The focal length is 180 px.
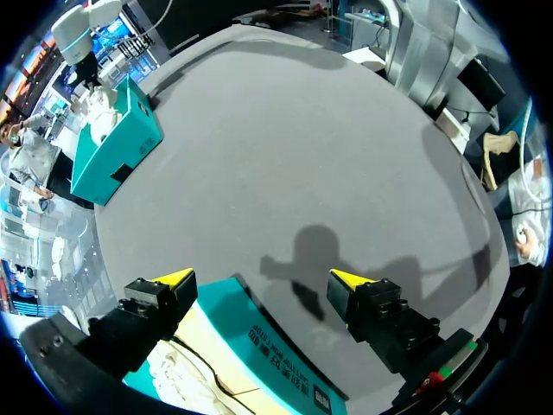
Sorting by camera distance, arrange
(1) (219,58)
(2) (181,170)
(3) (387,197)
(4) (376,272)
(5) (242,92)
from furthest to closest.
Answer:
(1) (219,58) > (5) (242,92) > (2) (181,170) > (3) (387,197) > (4) (376,272)

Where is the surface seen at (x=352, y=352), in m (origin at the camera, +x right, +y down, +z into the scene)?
(0.143, 0.257, 0.223)

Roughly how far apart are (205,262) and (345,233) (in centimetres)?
25.0

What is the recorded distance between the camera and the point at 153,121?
0.41m

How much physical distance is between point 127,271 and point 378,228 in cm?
55.7

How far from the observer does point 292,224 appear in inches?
11.89

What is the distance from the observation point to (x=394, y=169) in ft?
0.97

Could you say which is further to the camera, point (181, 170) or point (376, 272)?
point (181, 170)

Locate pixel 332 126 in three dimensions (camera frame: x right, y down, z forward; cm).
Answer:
(12.7, -16.7, 34.0)

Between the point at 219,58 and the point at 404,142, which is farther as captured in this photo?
the point at 219,58

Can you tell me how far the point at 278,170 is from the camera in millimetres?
332

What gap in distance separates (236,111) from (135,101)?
297 mm

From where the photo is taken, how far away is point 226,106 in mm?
400

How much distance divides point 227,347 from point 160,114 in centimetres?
61.8

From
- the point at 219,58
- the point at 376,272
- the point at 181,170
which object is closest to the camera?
the point at 376,272

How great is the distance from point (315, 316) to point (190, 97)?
0.63m

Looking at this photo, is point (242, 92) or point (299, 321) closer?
point (299, 321)

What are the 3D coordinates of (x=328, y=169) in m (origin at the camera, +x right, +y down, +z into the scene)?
(0.105, -0.068, 0.317)

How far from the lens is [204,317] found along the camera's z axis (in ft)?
0.49

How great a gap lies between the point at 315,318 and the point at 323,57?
26.63 inches

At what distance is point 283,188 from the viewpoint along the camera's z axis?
32.1 cm

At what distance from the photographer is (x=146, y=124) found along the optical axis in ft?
1.12

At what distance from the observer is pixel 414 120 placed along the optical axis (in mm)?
315
